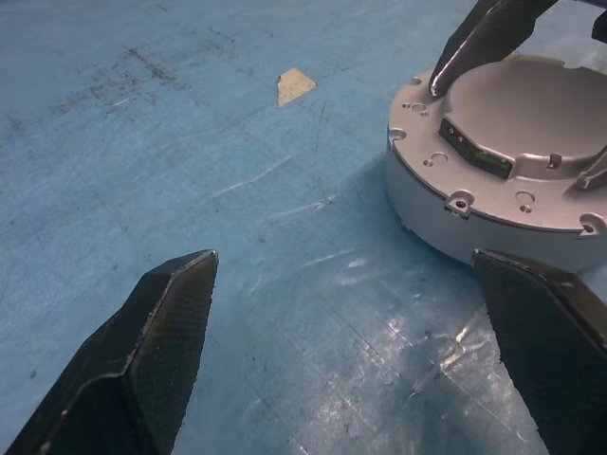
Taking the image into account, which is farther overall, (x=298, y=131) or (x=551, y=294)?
(x=298, y=131)

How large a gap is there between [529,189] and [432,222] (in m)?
0.029

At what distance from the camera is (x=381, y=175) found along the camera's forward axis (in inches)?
6.54

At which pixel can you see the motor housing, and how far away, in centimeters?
[447, 212], 11.3 centimeters

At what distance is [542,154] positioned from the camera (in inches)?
4.22

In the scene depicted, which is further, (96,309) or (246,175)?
(246,175)

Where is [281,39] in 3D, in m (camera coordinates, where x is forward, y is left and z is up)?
(0.249, 0.015, 0.127)

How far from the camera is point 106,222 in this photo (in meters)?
0.157

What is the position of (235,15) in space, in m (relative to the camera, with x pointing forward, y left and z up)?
(0.273, 0.050, 0.157)

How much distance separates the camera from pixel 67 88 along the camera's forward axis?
221 mm

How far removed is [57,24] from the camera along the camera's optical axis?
0.274m

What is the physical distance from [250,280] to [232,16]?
22.4 cm

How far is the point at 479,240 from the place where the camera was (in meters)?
0.112

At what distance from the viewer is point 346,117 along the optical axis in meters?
0.194

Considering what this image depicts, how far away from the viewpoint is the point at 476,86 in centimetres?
12.8

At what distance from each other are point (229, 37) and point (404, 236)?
194 millimetres

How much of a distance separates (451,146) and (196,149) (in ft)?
0.389

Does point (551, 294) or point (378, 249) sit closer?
point (551, 294)
